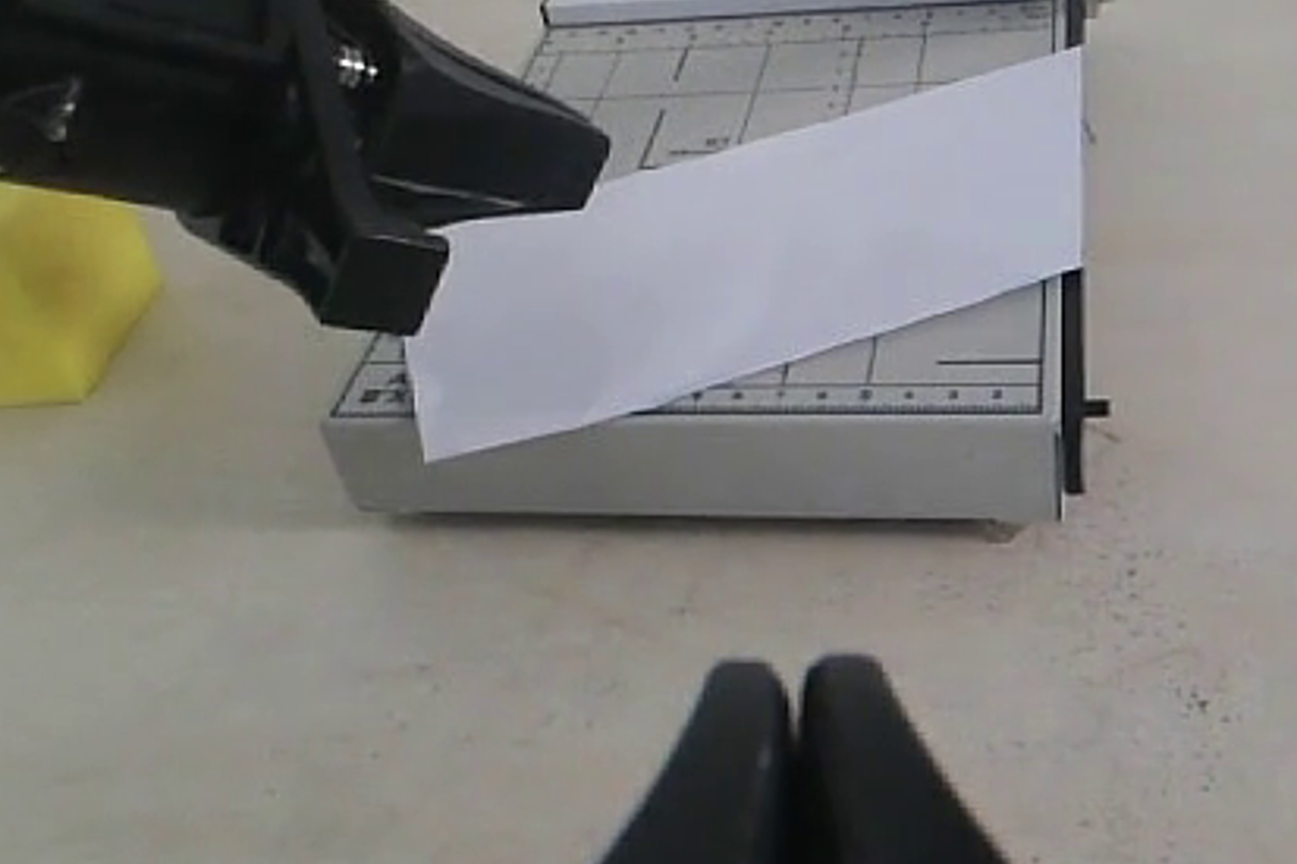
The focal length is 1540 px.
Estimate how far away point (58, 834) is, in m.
0.336
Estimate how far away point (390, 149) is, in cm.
30.9
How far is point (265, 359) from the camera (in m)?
0.463
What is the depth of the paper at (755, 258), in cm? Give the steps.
Actual size ≈ 18.2 cm
Edges: (409, 357), (1082, 166)
Size in pixels = √((1082 − 409)² + (357 − 166)²) = 700 px
Distance = focal length × actual size / size in pixels = 1540 × 18.2 / 700 = 40.0 cm
